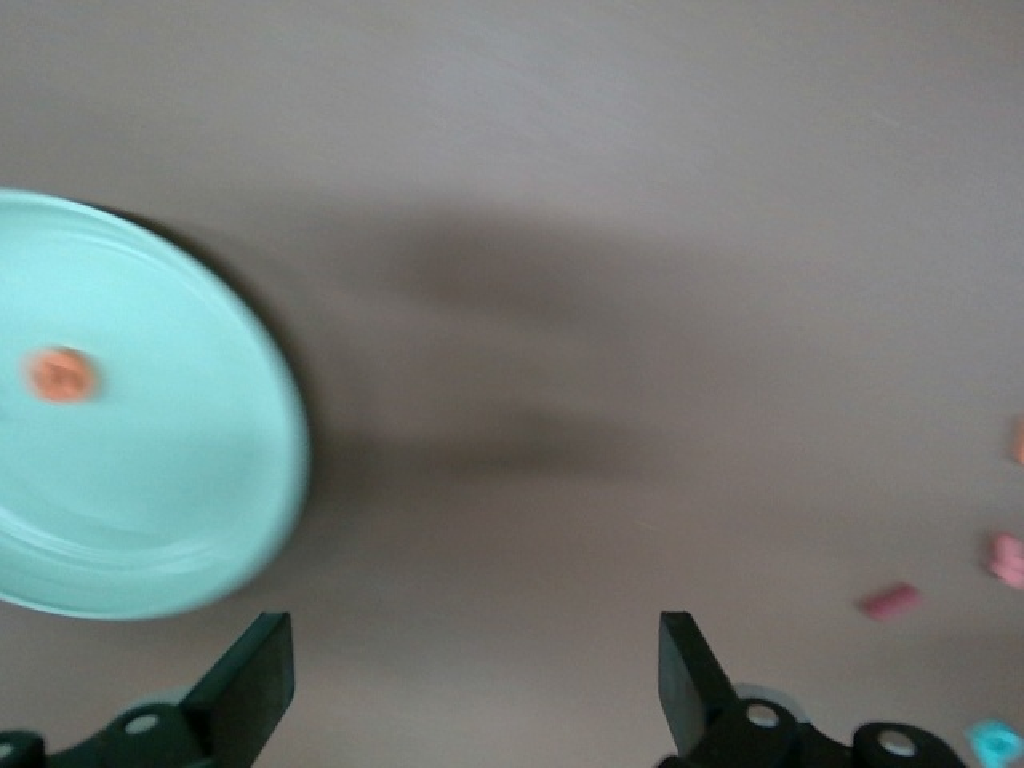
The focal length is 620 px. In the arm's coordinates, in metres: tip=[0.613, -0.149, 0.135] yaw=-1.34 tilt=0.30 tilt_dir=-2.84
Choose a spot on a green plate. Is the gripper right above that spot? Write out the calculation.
Green plate: pixel (151, 492)
Where the gripper would land: (487, 408)
Error right in the picture ≈ -0.163 m
Error up in the picture ≈ -0.035 m
Picture right, in the arm's axes = (cos(yaw), sin(yaw)) = (cos(-1.34), sin(-1.34)) = (0.229, -0.973)
Picture up, in the arm's axes = (-sin(yaw), cos(yaw)) = (0.973, 0.229)
Move = error right × picture right + error up × picture up = -0.163 × (0.229, -0.973) + (-0.035) × (0.973, 0.229) = (-0.071, 0.151) m
Goal = tip + move = (0.613, -0.149) + (-0.071, 0.151) = (0.542, 0.002) m
Length of the move = √((-0.071)² + 0.151²) = 0.167 m
Lined up (within 0.02 m)? 0.167 ≥ 0.02, so no
